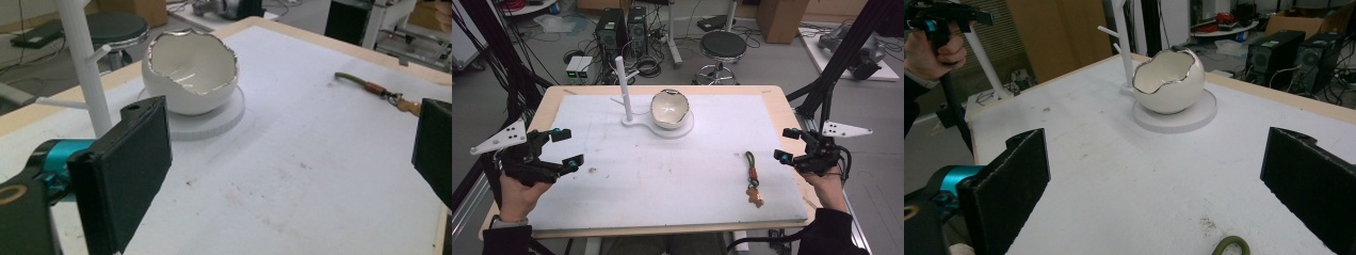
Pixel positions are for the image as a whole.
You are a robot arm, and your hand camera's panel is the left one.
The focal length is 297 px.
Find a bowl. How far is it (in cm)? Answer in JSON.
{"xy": [189, 73], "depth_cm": 46.6}
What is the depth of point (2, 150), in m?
0.369
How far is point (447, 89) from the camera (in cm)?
62.4
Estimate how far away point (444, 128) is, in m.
0.083
